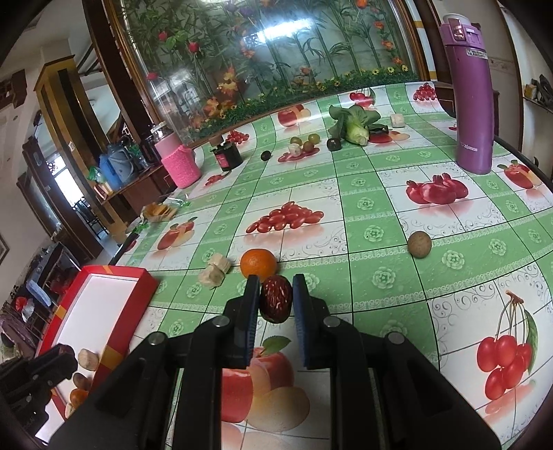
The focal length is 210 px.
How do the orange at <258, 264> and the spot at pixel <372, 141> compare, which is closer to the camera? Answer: The orange at <258, 264>, by the look of it.
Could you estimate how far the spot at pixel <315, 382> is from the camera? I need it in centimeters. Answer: The camera is 11.0cm from the spot at pixel <315, 382>.
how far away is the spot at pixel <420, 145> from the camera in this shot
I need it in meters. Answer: 0.284m from the camera.
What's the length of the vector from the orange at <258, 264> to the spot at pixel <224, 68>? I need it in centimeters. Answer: About 135.3cm apart.
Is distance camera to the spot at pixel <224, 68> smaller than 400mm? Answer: No
